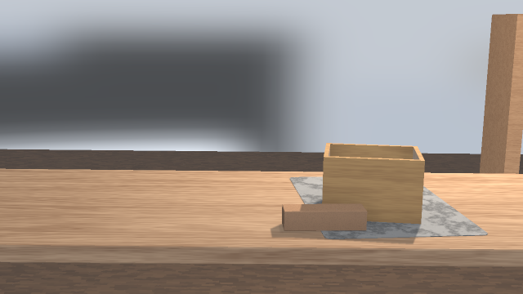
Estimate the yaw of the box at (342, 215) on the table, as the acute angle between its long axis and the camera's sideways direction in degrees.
Approximately 3°
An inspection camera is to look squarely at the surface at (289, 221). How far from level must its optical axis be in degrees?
Approximately 0°
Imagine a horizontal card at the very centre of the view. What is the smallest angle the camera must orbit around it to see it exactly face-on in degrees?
Approximately 79°
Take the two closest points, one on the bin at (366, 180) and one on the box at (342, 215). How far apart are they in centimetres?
Approximately 0.9 centimeters
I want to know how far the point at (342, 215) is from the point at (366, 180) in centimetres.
Approximately 8.5 centimeters
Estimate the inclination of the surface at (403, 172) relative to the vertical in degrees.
Approximately 0°
